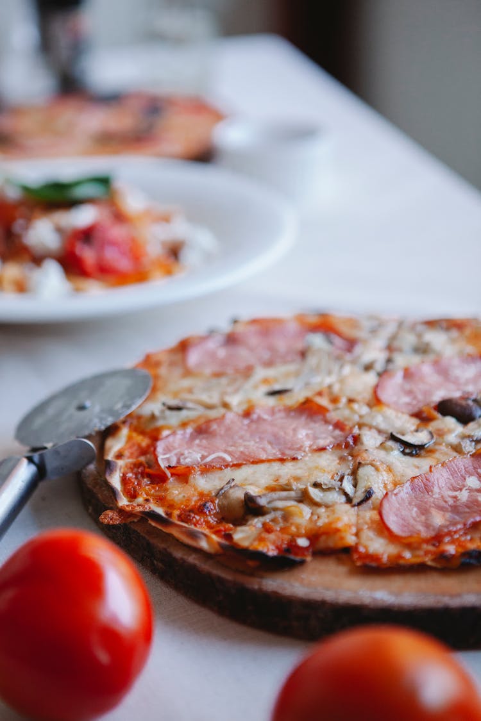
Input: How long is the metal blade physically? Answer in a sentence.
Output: I make the metal blade about 70mm.
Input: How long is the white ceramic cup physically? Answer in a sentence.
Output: I make the white ceramic cup about 92mm.
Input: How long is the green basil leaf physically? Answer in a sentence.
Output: I make the green basil leaf about 65mm.
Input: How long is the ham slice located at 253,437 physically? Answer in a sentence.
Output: I make the ham slice located at 253,437 about 89mm.
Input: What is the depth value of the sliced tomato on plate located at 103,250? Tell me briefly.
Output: About 795mm from the camera.
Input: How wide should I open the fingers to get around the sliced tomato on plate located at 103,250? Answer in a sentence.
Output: That'd be about 37mm.
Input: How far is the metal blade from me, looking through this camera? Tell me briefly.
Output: About 606mm.
